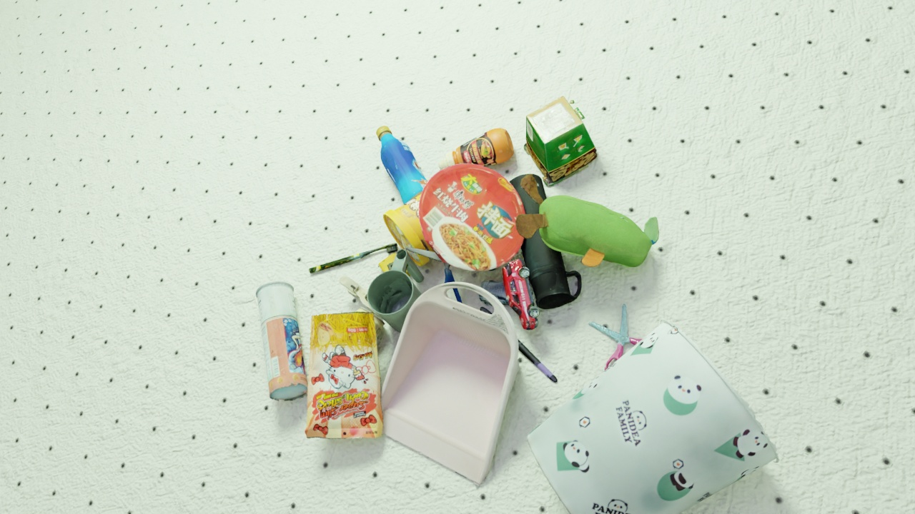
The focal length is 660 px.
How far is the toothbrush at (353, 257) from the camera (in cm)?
127.4
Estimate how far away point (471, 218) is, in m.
1.094
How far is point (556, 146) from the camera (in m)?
1.157
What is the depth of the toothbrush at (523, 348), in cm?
110.0
